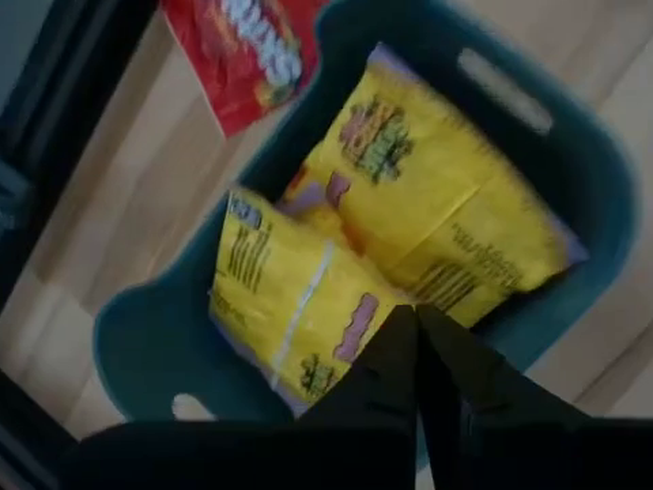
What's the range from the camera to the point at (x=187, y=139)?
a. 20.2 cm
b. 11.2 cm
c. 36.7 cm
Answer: a.
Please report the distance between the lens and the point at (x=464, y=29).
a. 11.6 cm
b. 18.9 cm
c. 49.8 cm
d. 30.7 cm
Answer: a.
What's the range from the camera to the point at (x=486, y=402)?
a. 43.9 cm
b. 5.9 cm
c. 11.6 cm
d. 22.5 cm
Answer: b.
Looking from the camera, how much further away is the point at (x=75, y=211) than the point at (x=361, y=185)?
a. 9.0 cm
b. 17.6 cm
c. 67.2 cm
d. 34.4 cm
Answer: a.
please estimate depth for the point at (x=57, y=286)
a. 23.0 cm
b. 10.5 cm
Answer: a.
